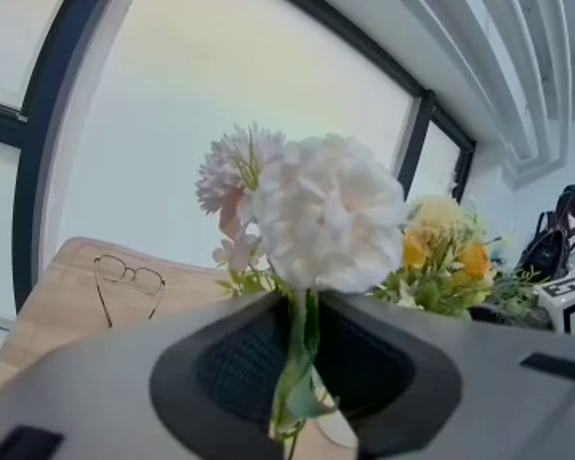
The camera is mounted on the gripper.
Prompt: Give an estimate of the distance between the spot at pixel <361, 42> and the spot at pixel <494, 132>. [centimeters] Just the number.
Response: 127

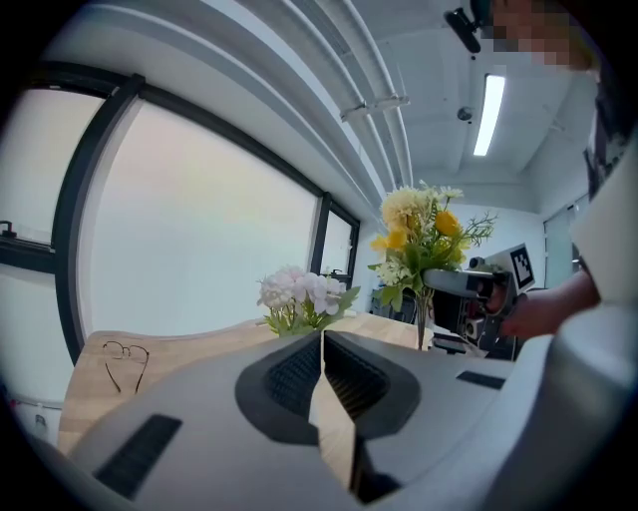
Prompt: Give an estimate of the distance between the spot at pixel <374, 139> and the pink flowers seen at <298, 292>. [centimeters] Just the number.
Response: 120

